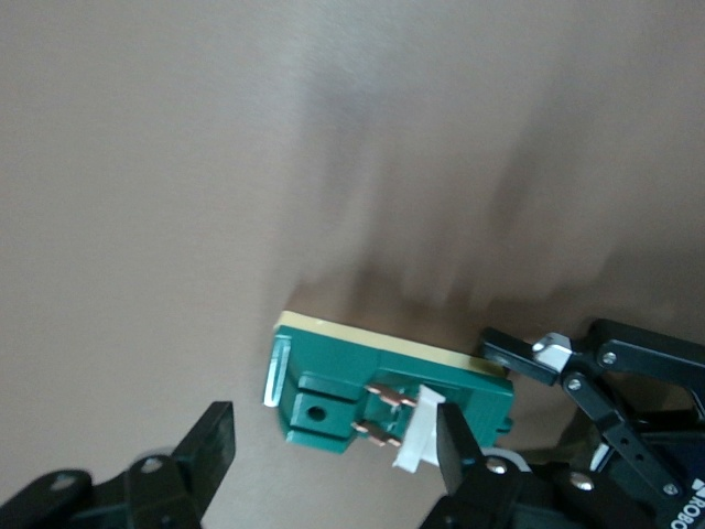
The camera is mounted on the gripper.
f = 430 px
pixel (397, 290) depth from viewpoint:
216 mm
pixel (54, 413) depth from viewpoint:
258 mm
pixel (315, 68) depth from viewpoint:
185 mm
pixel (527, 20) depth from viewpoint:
175 mm
